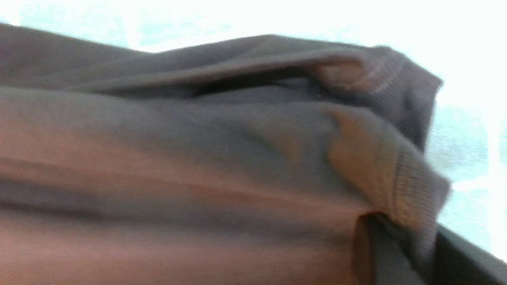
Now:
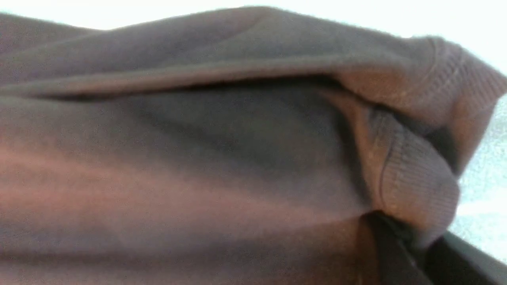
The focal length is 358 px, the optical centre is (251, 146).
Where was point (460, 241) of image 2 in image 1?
on the gripper
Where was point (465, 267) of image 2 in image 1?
on the gripper
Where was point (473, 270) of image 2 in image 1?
on the gripper
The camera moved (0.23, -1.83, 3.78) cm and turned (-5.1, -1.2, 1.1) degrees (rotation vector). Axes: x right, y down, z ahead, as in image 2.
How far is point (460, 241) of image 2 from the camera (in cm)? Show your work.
Match in image 1: it moves with the camera, so can't triangulate
Estimated depth: about 10.1 cm
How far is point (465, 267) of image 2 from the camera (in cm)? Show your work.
Match in image 1: it moves with the camera, so can't triangulate
Estimated depth: about 9.0 cm
